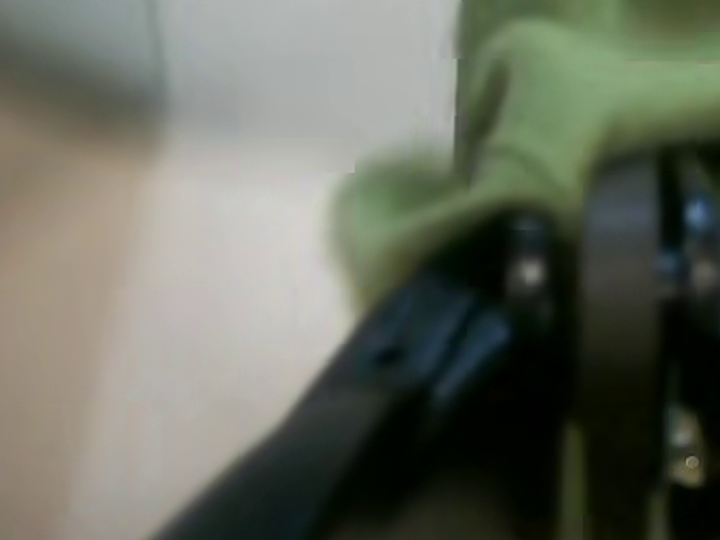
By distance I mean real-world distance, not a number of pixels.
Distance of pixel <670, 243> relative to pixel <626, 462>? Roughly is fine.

24 mm

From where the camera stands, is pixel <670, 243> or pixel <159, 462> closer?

pixel <670, 243>

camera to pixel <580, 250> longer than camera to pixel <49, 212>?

no

